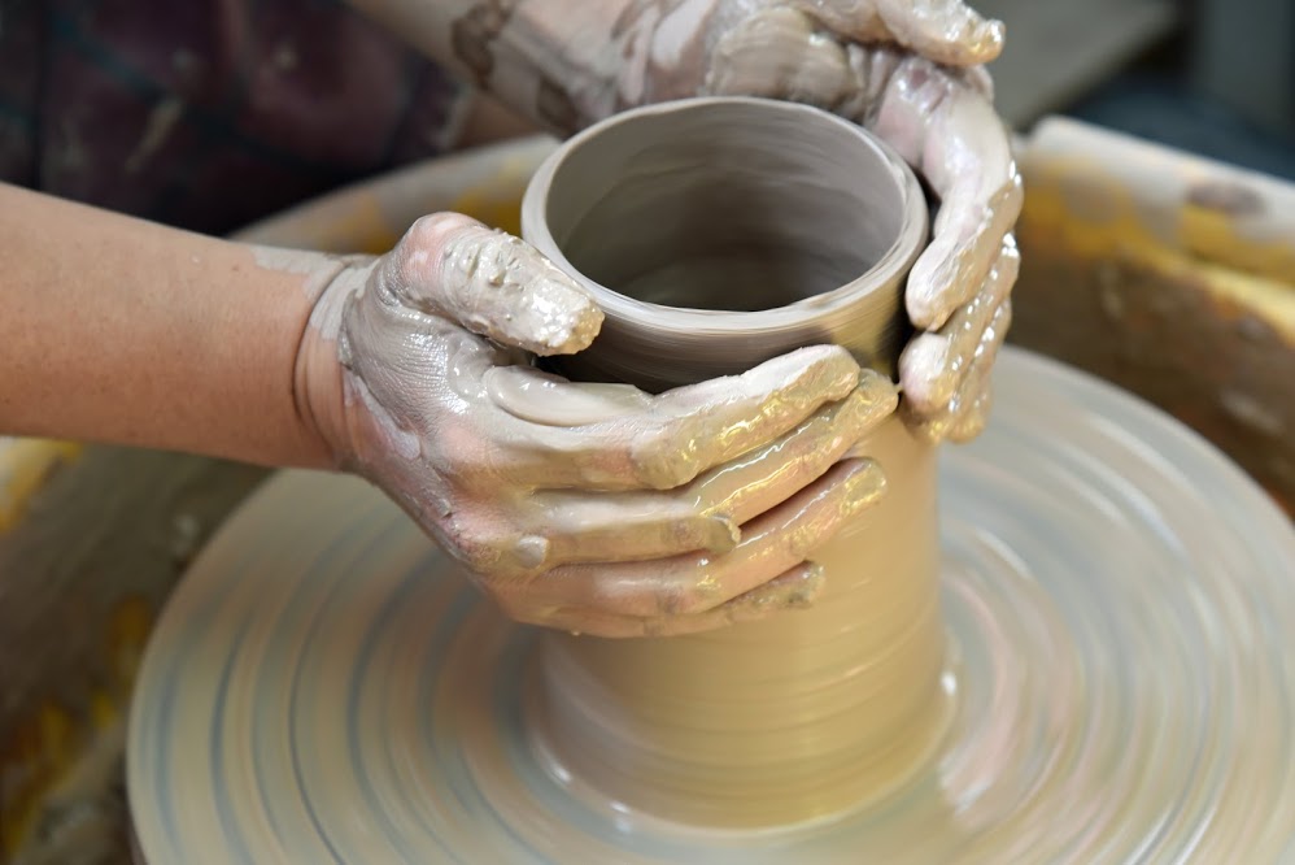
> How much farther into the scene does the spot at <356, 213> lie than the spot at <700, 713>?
0.215 meters behind.
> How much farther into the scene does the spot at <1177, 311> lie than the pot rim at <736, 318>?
0.262 meters behind.
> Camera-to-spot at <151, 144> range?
Maybe 0.828 meters.
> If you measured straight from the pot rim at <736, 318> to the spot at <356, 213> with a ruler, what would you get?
Just about 0.301 meters.
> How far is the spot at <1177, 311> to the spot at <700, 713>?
approx 0.293 meters
